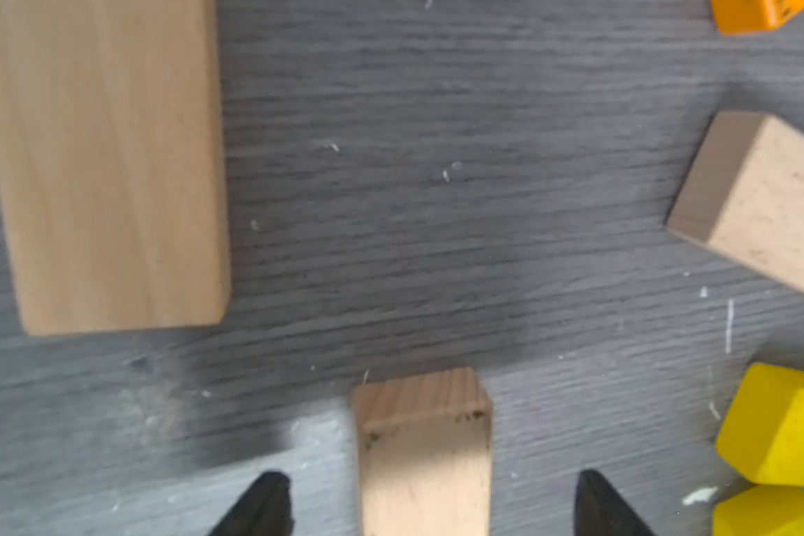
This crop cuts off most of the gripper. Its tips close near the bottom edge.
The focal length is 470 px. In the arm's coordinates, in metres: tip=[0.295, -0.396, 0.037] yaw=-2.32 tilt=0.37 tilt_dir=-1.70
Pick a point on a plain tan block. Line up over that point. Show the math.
Plain tan block: at (423, 419)
Where the gripper would land: (417, 495)
Error right in the picture ≈ 0.002 m
Error up in the picture ≈ 0.017 m
Picture right, in the arm's axes = (cos(yaw), sin(yaw)) = (cos(-2.32), sin(-2.32)) = (-0.681, -0.732)
Picture up, in the arm's axes = (-sin(yaw), cos(yaw)) = (0.732, -0.681)
Move = error right * picture right + error up * picture up = 0.002 * (-0.681, -0.732) + 0.017 * (0.732, -0.681) = (0.011, -0.013) m
Target = tip + move = (0.295, -0.396) + (0.011, -0.013) = (0.306, -0.409) m
Length of the move = sqrt(0.011^2 + (-0.013)^2) = 0.017 m
Lined up before moving (within 0.02 m)? 0.017 < 0.02, so yes
